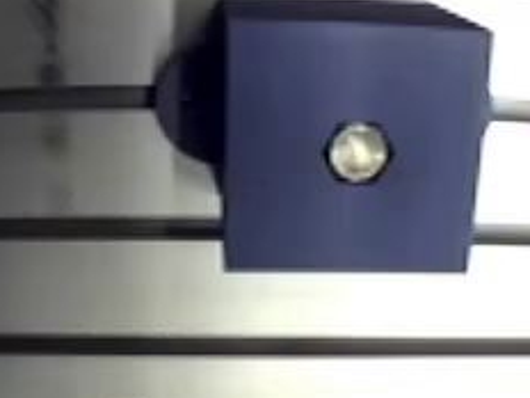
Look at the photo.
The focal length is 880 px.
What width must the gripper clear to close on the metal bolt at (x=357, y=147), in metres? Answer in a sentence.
To fit around the metal bolt at (x=357, y=147), the fingers should spread 0.017 m.
